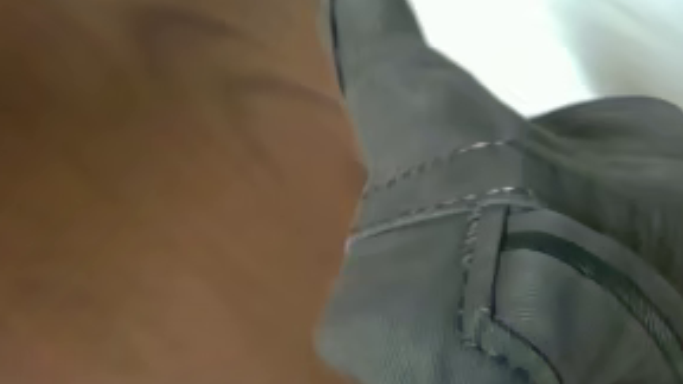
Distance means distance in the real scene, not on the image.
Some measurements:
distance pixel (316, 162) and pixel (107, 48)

6.6 inches

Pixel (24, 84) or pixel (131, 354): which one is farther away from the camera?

Pixel (24, 84)

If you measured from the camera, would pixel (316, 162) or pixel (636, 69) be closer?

Pixel (636, 69)

